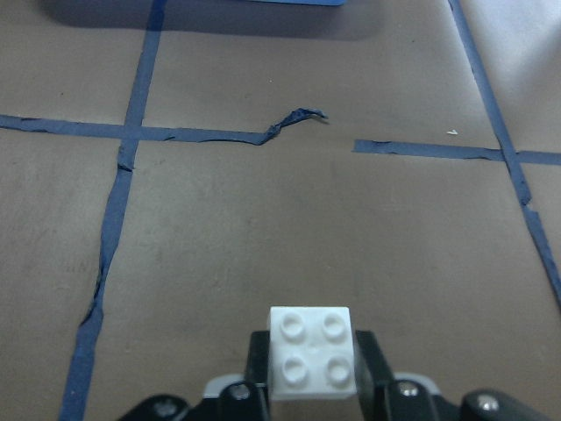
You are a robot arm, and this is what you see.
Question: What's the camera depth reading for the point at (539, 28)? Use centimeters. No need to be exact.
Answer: About 34 cm.

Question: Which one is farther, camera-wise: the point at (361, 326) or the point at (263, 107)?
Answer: The point at (263, 107) is more distant.

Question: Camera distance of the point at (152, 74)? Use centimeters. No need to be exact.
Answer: Somewhere near 27 cm.

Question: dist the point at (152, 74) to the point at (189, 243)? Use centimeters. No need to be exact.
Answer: 12 cm

